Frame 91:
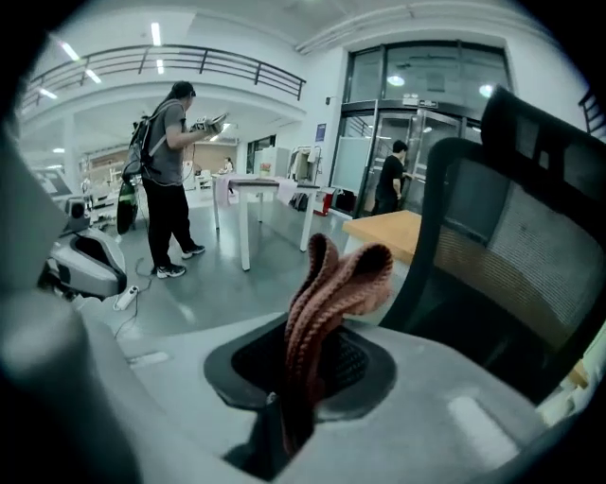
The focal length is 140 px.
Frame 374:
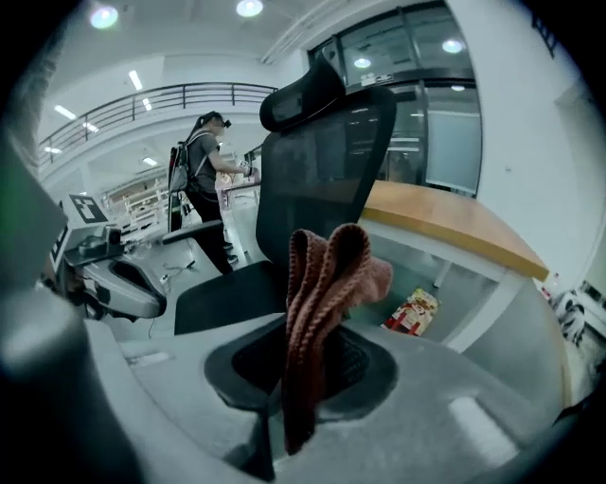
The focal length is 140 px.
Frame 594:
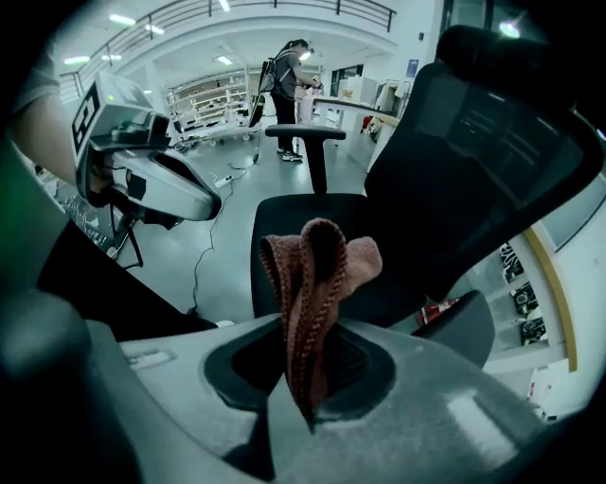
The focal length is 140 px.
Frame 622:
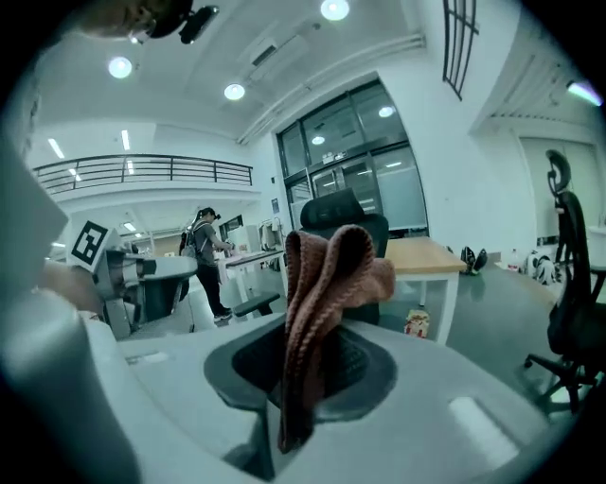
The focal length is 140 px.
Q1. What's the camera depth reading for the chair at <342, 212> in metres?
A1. 0.66 m

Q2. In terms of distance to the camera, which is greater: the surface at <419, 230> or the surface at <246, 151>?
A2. the surface at <246, 151>

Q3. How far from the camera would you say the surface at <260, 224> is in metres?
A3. 4.61 m

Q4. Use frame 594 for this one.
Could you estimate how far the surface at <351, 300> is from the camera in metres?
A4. 0.32 m

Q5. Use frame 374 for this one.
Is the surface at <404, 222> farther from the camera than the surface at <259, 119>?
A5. no

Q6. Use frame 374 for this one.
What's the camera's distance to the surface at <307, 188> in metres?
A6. 0.35 m

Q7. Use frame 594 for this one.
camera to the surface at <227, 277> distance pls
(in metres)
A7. 0.80 m

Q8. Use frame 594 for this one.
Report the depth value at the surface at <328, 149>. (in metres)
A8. 2.06 m

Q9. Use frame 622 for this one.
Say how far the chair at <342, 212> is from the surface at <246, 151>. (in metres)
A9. 5.61 m

